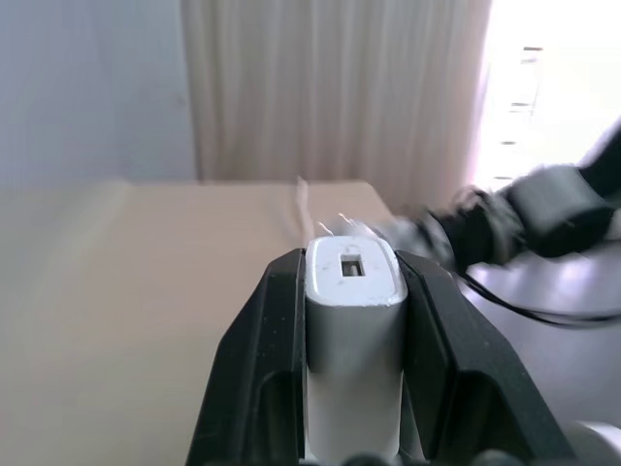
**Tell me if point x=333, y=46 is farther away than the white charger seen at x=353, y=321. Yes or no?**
yes

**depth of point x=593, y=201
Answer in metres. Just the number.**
0.273

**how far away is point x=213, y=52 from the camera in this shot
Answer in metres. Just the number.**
1.109

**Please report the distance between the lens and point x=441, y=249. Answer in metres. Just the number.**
0.305

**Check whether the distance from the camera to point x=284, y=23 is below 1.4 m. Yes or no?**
yes

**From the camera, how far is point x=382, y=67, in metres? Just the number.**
1.216

